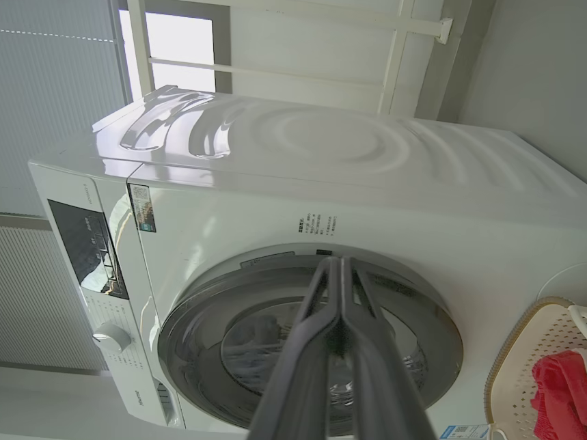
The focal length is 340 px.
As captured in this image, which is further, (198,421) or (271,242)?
(198,421)

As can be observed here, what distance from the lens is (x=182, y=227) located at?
445mm

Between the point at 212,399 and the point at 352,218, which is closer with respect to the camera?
the point at 352,218

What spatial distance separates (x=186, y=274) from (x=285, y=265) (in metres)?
0.163

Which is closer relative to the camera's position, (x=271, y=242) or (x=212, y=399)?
(x=271, y=242)

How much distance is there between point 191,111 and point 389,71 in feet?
2.576

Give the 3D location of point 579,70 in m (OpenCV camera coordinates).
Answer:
(0.554, -0.291, 0.574)

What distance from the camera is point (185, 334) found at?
507 millimetres

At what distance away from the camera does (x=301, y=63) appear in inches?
45.93

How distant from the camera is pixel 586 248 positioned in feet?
1.307

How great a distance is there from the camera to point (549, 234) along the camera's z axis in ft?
1.290

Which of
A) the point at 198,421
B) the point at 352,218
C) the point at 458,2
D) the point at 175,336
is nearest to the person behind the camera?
the point at 352,218

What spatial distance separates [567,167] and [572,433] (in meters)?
0.465

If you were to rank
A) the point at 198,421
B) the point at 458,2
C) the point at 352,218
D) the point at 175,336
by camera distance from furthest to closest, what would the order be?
the point at 458,2 > the point at 198,421 > the point at 175,336 > the point at 352,218

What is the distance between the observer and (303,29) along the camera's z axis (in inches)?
43.56

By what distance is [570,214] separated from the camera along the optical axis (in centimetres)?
39.8

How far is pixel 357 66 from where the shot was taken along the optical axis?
1150mm

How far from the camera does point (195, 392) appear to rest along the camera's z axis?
572 mm

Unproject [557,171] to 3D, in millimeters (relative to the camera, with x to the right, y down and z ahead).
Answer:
(445, -81, 514)

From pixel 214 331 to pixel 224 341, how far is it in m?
0.051

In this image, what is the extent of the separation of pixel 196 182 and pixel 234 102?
0.324 meters

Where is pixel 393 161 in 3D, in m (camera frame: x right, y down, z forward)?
(0.154, -0.090, 0.498)

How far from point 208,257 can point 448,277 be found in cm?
33.2
